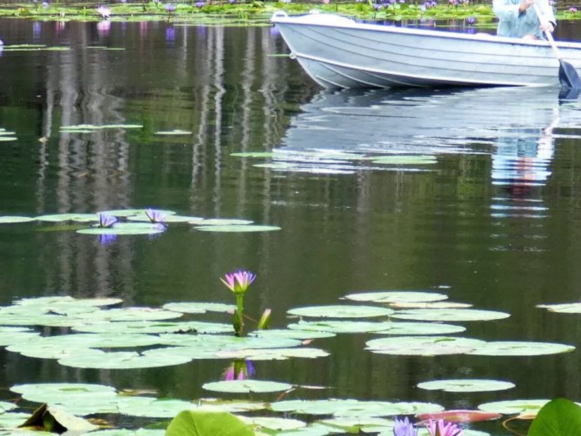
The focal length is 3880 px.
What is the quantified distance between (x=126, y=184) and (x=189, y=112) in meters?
9.74

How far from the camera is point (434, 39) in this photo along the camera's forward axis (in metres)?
36.1

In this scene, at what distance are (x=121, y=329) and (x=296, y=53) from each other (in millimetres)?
23743

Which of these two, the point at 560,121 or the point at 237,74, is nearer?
the point at 560,121

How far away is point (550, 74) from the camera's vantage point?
122 feet

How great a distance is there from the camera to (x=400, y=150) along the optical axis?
26428 millimetres

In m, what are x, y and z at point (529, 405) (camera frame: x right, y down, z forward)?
(0.69, 0.54, 11.22)

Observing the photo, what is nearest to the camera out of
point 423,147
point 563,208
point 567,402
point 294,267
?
point 567,402

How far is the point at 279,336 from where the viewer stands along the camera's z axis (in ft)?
42.6

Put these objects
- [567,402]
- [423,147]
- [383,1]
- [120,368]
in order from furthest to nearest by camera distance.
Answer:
[383,1]
[423,147]
[120,368]
[567,402]

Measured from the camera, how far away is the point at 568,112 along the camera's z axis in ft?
108

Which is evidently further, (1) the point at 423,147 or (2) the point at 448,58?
(2) the point at 448,58

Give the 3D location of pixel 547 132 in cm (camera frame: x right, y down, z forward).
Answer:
(194, -65, 2936)

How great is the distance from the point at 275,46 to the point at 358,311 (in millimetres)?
39522

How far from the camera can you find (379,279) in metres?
15.7

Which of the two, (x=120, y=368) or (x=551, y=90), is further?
(x=551, y=90)

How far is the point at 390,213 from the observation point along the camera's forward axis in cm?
1983

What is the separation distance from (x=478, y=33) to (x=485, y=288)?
2913cm

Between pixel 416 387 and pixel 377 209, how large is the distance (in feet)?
28.0

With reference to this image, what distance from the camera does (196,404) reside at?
11.1m

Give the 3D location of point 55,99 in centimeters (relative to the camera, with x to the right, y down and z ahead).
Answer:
(-207, -104, 3422)

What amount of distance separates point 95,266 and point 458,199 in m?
5.34

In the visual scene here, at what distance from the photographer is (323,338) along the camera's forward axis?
13.1 m
